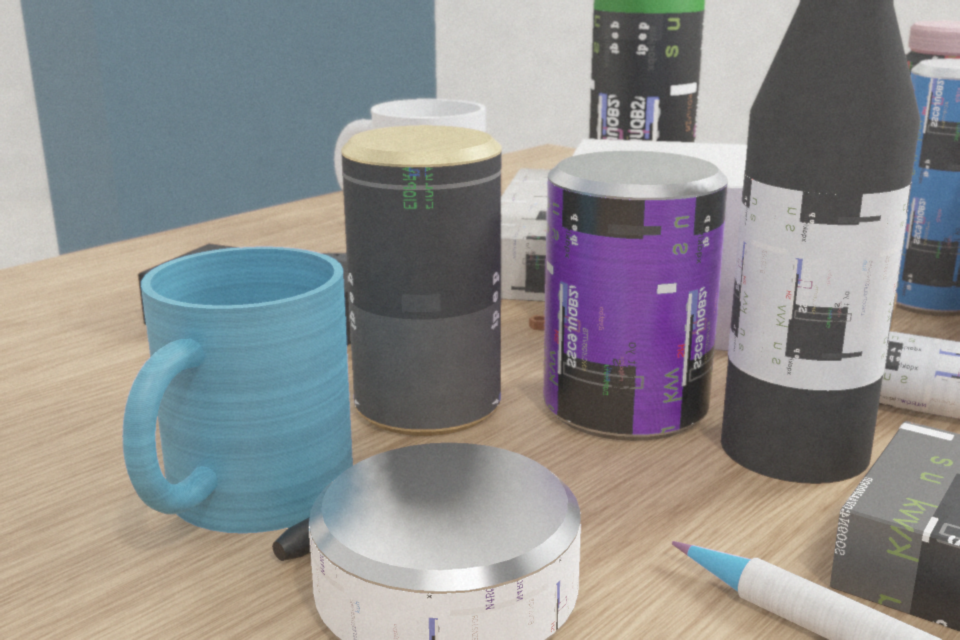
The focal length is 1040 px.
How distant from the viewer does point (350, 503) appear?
324 millimetres

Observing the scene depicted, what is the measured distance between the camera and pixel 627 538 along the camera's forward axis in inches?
14.50

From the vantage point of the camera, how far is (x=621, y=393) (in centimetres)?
42.7

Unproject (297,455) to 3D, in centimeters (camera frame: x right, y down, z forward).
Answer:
(-6.5, 4.8, 36.9)

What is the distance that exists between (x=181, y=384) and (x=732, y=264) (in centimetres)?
28.0

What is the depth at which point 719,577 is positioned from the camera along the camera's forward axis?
1.108 feet

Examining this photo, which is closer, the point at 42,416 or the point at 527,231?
the point at 42,416

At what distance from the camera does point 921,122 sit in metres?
0.549

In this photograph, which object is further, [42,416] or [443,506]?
[42,416]

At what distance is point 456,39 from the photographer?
3.399m

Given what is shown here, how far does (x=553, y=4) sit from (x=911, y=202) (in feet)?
9.702

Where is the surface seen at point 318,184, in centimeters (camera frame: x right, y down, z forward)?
(-35.5, -29.8, 228.6)

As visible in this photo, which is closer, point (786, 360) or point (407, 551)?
point (407, 551)

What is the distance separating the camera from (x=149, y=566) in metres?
0.353

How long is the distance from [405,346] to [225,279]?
7.6cm

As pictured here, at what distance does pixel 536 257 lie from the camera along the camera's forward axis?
1.941ft

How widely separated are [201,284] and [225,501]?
0.284 feet

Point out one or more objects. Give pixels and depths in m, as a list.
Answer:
- mug [241, 388]: 0.353 m
